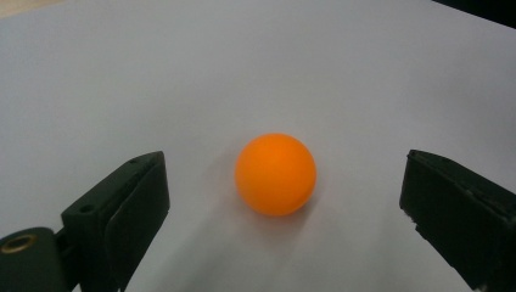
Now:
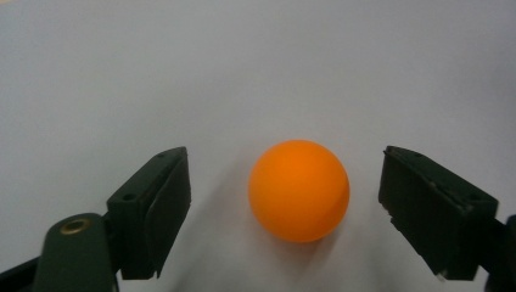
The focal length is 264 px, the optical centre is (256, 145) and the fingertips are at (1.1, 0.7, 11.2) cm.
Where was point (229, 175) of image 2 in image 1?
[218, 166]
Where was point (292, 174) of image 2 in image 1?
[269, 162]
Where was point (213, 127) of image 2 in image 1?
[204, 125]
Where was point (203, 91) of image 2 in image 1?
[197, 94]
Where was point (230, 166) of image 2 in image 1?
[219, 158]
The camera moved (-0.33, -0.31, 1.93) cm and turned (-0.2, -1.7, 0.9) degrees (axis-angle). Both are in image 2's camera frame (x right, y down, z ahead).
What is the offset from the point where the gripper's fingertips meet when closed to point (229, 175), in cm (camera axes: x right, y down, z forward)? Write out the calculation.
In image 1: (218, 166)
Lens distortion: small
With the camera's turn undone = (218, 166) rotated by (0.2, 1.7, -0.9) degrees = (226, 166)
Disparity in y = 166 - 175 = -9 px, too small to triangulate
Estimated depth ≈ 12.9 cm
Right of the camera = (x - centre x) · depth / focal length = (229 - 256) · 12.9 / 264 = -1.3 cm
Down from the camera = (y - centre y) · depth / focal length = (175 - 145) · 12.9 / 264 = 1.5 cm
Offset = (right, down, depth) - fingertips = (-1.3, 1.5, 12.9) - (1.1, 0.7, 11.2) = (-2.4, 0.8, 1.7) cm
Between the fingers? maybe
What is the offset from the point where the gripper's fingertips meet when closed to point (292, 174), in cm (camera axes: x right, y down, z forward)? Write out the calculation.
In image 1: (269, 162)
Lens distortion: small
With the camera's turn undone = (269, 162) rotated by (0.2, 1.7, -0.9) degrees = (277, 161)
Disparity in x = 277 - 292 = -15 px
Pixels from centre = 277 - 256 = 21 px
Depth = (focal length · move right - pixels from centre · move ahead) / disparity = (264 · (-0.33) - 21 · 1.93) / (-15) = (-87.12 - 40.53) / (-15) = -127.65 / (-15) = 8.5 cm
Right of the camera = (x - centre x) · depth / focal length = (292 - 256) · 8.5 / 264 = 1.2 cm
Down from the camera = (y - centre y) · depth / focal length = (174 - 145) · 8.5 / 264 = 0.9 cm
Offset = (right, down, depth) - fingertips = (1.2, 0.9, 8.5) - (1.1, 0.7, 11.2) = (0.1, 0.2, -2.7) cm
Between the fingers? maybe
